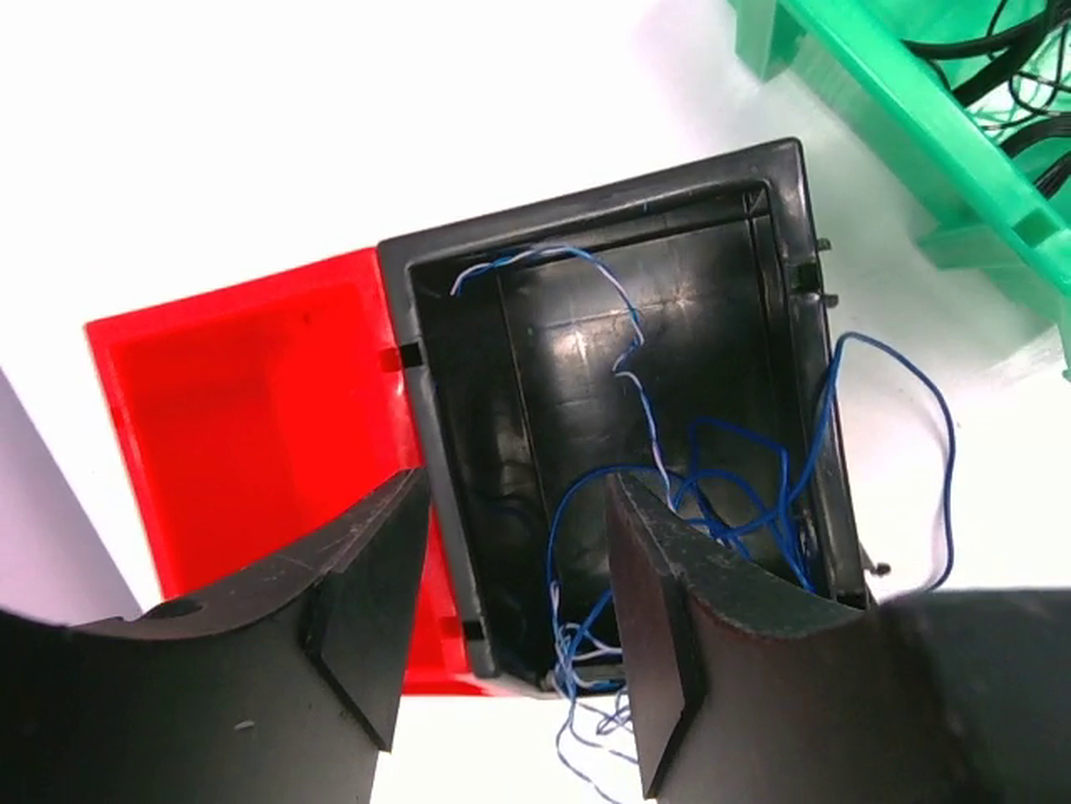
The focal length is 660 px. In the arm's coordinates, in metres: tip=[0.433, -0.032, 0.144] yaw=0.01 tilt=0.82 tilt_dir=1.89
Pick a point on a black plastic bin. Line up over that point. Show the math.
Black plastic bin: at (522, 409)
Going straight down, the gripper lands at: (617, 418)
Offset right in the picture ≈ -0.038 m
Offset up in the picture ≈ 0.003 m
Picture right, in the arm's axes = (cos(yaw), sin(yaw)) = (cos(0.01), sin(0.01)) = (1.000, 0.010)
Picture up, in the arm's axes = (-sin(yaw), cos(yaw)) = (-0.010, 1.000)
Move = offset right * picture right + offset up * picture up = -0.038 * (1.000, 0.010) + 0.003 * (-0.010, 1.000) = (-0.038, 0.003) m
New position = tip + move = (0.433, -0.032) + (-0.038, 0.003) = (0.395, -0.029) m
Length of the move = sqrt((-0.038)^2 + 0.003^2) = 0.038 m
Lined up to begin with (within 0.02 m)? 0.038 >= 0.02, so no
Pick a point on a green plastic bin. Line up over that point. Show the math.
Green plastic bin: at (998, 226)
Going straight down, the gripper lands at: (617, 418)
Offset right in the picture ≈ 0.105 m
Offset up in the picture ≈ 0.058 m
Picture right, in the arm's axes = (cos(yaw), sin(yaw)) = (cos(0.01), sin(0.01)) = (1.000, 0.010)
Picture up, in the arm's axes = (-sin(yaw), cos(yaw)) = (-0.010, 1.000)
Move = offset right * picture right + offset up * picture up = 0.105 * (1.000, 0.010) + 0.058 * (-0.010, 1.000) = (0.104, 0.059) m
New position = tip + move = (0.433, -0.032) + (0.104, 0.059) = (0.537, 0.027) m
Length of the move = sqrt(0.104^2 + 0.059^2) = 0.120 m
Lined up to begin with (within 0.02 m)? 0.120 >= 0.02, so no
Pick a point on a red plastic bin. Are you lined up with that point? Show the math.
Red plastic bin: at (258, 402)
Going straight down, the gripper lands at: (617, 418)
Offset right in the picture ≈ -0.153 m
Offset up in the picture ≈ 0.006 m
Picture right, in the arm's axes = (cos(yaw), sin(yaw)) = (cos(0.01), sin(0.01)) = (1.000, 0.010)
Picture up, in the arm's axes = (-sin(yaw), cos(yaw)) = (-0.010, 1.000)
Move = offset right * picture right + offset up * picture up = -0.153 * (1.000, 0.010) + 0.006 * (-0.010, 1.000) = (-0.153, 0.004) m
New position = tip + move = (0.433, -0.032) + (-0.153, 0.004) = (0.280, -0.028) m
Length of the move = sqrt((-0.153)^2 + 0.004^2) = 0.153 m
Lined up (within 0.02 m)? 0.153 >= 0.02, so no
